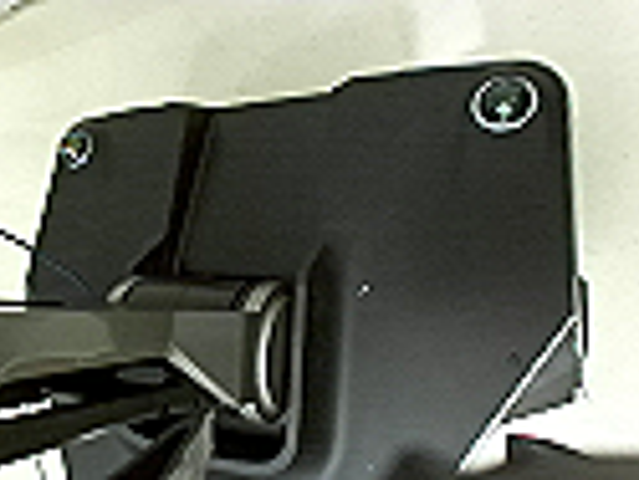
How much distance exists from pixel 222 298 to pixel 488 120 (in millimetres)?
290

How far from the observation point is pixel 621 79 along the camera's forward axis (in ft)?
2.16

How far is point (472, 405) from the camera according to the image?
0.39 meters

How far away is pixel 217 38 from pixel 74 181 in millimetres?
423

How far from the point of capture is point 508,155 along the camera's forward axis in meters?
0.43

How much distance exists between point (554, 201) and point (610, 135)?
32.3 centimetres

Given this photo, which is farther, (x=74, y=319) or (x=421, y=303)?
(x=421, y=303)

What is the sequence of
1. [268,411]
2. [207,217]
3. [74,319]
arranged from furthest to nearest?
1. [207,217]
2. [268,411]
3. [74,319]

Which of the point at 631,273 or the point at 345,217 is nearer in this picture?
the point at 345,217

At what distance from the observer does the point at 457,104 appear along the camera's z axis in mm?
451

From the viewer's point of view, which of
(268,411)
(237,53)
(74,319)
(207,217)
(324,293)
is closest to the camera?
(74,319)

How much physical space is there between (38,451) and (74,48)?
953 millimetres

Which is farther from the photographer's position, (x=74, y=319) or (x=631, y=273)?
(x=631, y=273)

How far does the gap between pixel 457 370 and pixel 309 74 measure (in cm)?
59.8

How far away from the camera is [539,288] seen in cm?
39.9

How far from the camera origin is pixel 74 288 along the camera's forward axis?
56.3 cm

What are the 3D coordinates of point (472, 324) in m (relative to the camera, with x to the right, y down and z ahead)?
(0.130, 0.072, 0.404)

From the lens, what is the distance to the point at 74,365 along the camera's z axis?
0.23 m

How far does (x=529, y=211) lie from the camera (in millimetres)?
416

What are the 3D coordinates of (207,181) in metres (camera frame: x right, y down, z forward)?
(-0.144, -0.075, 0.580)

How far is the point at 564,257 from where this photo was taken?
39.9cm

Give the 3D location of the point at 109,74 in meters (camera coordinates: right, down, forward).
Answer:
(-0.449, -0.357, 0.959)

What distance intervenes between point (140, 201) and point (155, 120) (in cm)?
11.3
